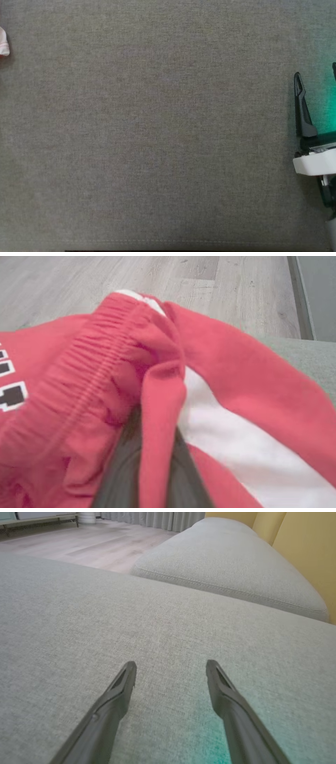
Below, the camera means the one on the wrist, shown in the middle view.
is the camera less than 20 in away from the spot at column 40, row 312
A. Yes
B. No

B

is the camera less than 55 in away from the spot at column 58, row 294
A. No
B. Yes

B

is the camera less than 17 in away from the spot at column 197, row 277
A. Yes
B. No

B

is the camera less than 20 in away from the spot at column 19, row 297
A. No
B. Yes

A

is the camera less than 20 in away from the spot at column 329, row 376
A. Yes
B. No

A

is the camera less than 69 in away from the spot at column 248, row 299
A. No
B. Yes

B

